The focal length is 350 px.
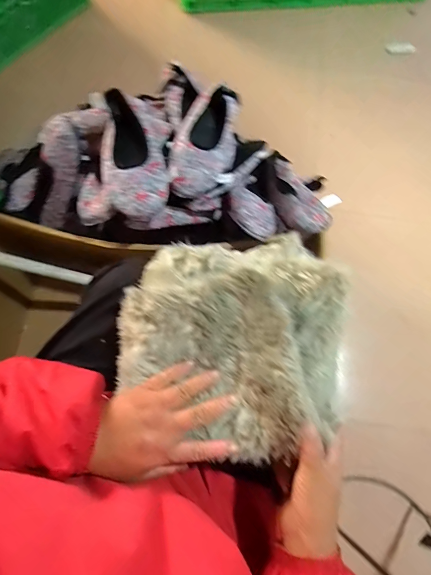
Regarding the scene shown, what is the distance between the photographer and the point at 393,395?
3.215 feet

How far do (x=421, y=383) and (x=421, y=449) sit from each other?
168 mm

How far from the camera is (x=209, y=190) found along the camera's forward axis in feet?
2.20

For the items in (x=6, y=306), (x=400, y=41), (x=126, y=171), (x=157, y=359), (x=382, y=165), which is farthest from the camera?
(x=400, y=41)

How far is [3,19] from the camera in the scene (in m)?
1.11

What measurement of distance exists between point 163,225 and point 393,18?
1.41 meters

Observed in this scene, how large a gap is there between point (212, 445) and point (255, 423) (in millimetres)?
50

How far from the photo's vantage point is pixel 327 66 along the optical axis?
125.6 centimetres

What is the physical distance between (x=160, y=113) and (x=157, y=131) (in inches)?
4.11

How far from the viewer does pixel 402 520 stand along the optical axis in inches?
31.46

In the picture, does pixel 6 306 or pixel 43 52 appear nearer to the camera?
pixel 6 306

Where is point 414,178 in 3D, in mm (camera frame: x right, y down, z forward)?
(667, -365, 1174)

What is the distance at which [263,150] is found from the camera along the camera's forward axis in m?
0.77

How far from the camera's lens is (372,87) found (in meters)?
1.25

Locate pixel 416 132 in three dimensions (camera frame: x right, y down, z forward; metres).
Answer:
(0.697, -0.539, 1.219)

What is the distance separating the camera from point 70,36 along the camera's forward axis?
4.214ft

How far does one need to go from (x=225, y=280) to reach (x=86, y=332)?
0.682 feet

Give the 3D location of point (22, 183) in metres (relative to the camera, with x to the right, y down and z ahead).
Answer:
(-0.429, -0.231, 0.779)

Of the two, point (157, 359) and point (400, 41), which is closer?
point (157, 359)

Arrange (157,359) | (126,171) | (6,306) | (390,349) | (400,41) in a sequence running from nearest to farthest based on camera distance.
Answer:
1. (157,359)
2. (126,171)
3. (6,306)
4. (390,349)
5. (400,41)

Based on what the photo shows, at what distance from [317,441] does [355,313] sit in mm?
852

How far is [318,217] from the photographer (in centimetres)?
68.5

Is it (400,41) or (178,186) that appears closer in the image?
(178,186)
